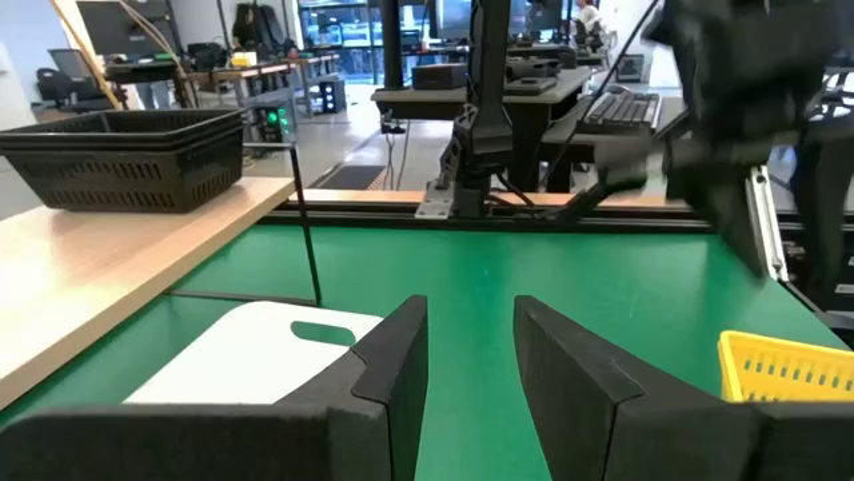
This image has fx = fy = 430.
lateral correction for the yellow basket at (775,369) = Right.
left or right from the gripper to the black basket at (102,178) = Left.
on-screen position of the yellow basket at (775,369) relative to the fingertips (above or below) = Below.
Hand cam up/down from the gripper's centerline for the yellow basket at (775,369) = Down.
